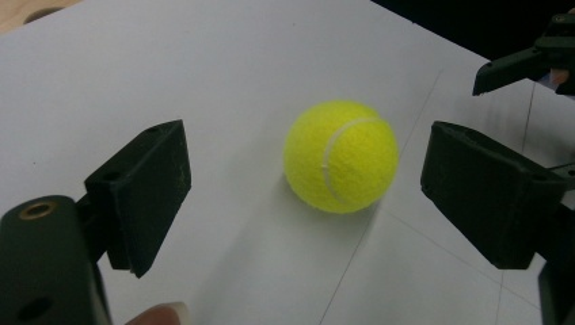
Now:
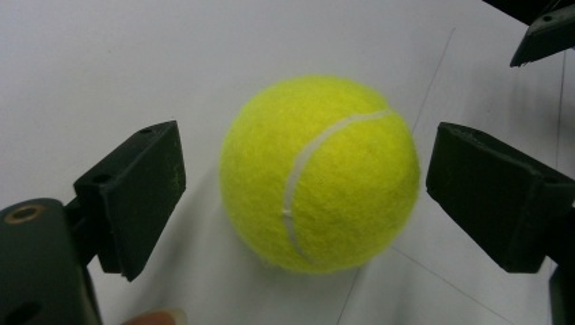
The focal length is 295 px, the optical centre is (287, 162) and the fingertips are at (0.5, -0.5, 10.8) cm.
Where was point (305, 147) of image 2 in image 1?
[334, 133]
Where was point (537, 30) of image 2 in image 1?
[483, 72]
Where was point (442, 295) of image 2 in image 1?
[426, 247]
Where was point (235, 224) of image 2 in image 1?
[294, 178]
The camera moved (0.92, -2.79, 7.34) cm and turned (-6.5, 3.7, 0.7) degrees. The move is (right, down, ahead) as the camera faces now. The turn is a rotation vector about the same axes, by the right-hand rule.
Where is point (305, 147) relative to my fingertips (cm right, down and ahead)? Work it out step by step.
Same point in image 1: (334, 133)
Lens distortion: small
With the camera's turn undone = (334, 133) rotated by (6.5, -3.7, -0.7) degrees = (315, 99)
Parallax in y = 99 − 147 = -48 px
Pixels from centre = 99 − 162 = -63 px
Depth = (focal length × move down − pixels from centre × move ahead) ÷ parallax = (295 × (-2.79) − (-63) × 7.34) ÷ (-48) = (-823.05 − (-462.42)) ÷ (-48) = -360.63 ÷ (-48) = 7.5 cm
Right of the camera = (x − centre x) × depth ÷ focal length = (305 − 287) × 7.5 ÷ 295 = 0.5 cm
Down from the camera = (y − centre y) × depth ÷ focal length = (147 − 162) × 7.5 ÷ 295 = -0.4 cm
Offset = (right, down, depth) − fingertips = (0.5, -0.4, 7.5) − (0.5, -0.5, 10.8) = (0.0, 0.1, -3.3) cm
Would the fingertips close on that exact spot? maybe
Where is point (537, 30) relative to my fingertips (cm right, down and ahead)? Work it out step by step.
Same point in image 1: (483, 72)
Lens distortion: small
With the camera's turn undone = (483, 72) rotated by (6.5, -3.7, -0.7) degrees = (463, 36)
Parallax in x = 463 − 537 = -74 px
Pixels from centre = 463 − 287 = 176 px
Depth = (focal length × move right − pixels from centre × move ahead) ÷ parallax = (295 × 0.92 − 176 × 7.34) ÷ (-74) = (271.4 − 1291.84) ÷ (-74) = -1020.44 ÷ (-74) = 13.8 cm
Right of the camera ≈ 11.8 cm
Down from the camera ≈ -6.3 cm
Offset = (right, down, depth) − fingertips = (11.8, -6.3, 13.8) − (0.5, -0.5, 10.8) = (11.3, -5.8, 3.0) cm
Would the fingertips close on that exact spot? no
